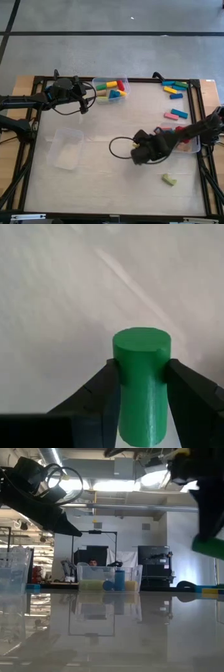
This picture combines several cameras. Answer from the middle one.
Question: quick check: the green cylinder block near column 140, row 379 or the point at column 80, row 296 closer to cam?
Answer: The closer one is the green cylinder block near column 140, row 379.

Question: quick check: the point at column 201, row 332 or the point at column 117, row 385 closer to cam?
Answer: The closer one is the point at column 117, row 385.

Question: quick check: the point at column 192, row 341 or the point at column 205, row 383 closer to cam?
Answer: The closer one is the point at column 205, row 383.

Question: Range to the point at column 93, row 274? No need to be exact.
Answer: About 20 centimetres.

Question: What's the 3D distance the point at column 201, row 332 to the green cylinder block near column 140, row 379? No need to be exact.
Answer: About 15 centimetres.

